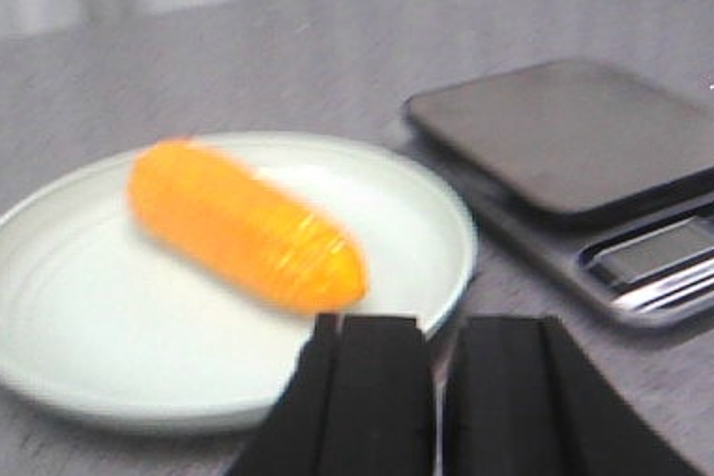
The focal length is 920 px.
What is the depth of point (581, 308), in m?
0.370
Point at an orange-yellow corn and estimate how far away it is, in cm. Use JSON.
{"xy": [193, 199], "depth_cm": 38.0}
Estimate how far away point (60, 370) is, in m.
0.334
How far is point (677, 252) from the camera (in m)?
0.383
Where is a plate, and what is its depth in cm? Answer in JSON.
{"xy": [81, 313], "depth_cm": 36.7}
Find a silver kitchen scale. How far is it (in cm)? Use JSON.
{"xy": [632, 192], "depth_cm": 40.4}
